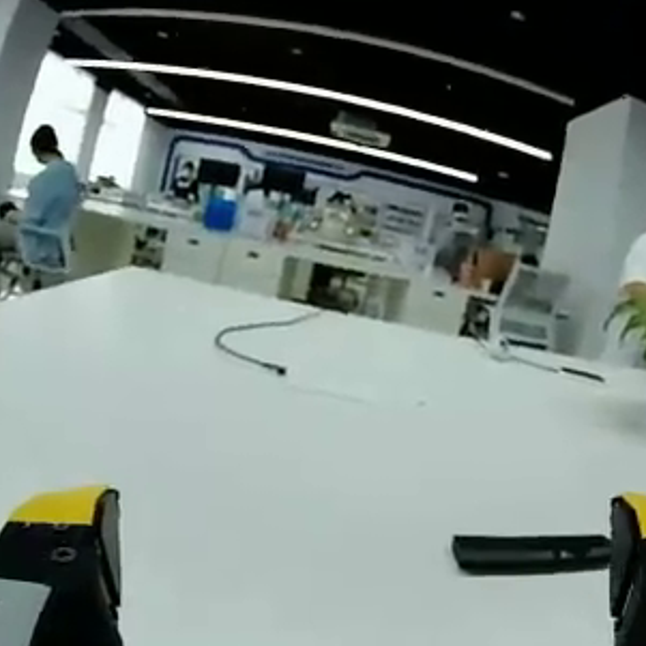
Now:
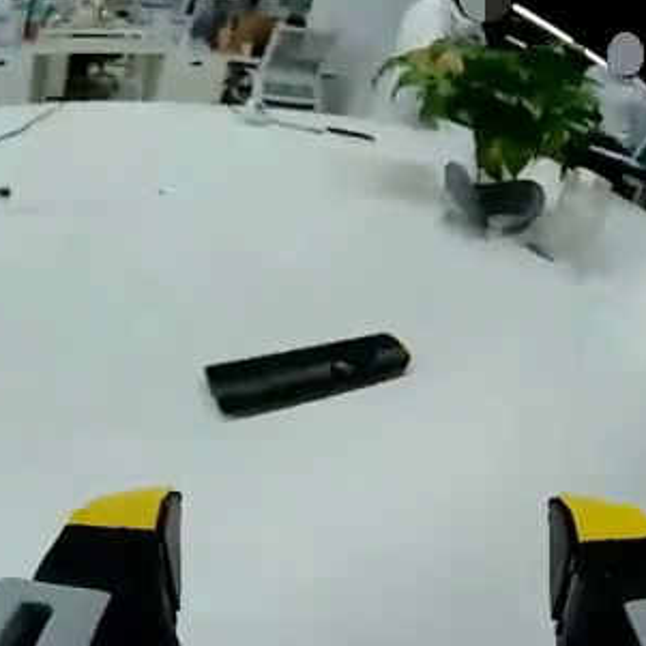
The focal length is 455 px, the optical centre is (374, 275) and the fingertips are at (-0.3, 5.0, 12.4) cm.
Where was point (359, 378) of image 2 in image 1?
[577, 564]
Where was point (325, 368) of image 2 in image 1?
[551, 552]
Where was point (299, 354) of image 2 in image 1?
[531, 540]
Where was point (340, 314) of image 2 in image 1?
[566, 514]
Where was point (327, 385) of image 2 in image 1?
[551, 565]
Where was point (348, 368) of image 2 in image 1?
[570, 555]
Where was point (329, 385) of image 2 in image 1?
[553, 565]
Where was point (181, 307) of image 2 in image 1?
[434, 493]
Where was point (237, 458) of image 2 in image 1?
[473, 610]
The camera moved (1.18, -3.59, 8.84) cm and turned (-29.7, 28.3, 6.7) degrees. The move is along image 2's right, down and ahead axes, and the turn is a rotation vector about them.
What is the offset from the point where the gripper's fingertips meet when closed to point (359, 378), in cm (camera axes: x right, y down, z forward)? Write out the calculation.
Match in image 1: (577, 564)
Lens distortion: too large to triangulate
Estimated depth ≈ 31.3 cm
Right of the camera ≈ -1.0 cm
Down from the camera ≈ 7.3 cm
From the fingertips = (right, down, depth) - fingertips = (-1.0, 7.3, 31.3) - (-0.3, 5.0, 12.4) = (-0.7, 2.3, 18.9) cm
Between the fingers? no
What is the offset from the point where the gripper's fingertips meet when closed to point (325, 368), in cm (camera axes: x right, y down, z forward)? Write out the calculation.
Match in image 1: (551, 552)
Lens distortion: too large to triangulate
Estimated depth ≈ 30.5 cm
Right of the camera = (x - centre x) × depth / focal length = (325 - 374) × 30.5 / 455 = -3.3 cm
Down from the camera = (y - centre y) × depth / focal length = (368 - 275) × 30.5 / 455 = 6.2 cm
From the fingertips = (right, down, depth) - fingertips = (-3.3, 6.2, 30.5) - (-0.3, 5.0, 12.4) = (-3.0, 1.2, 18.1) cm
Between the fingers? no
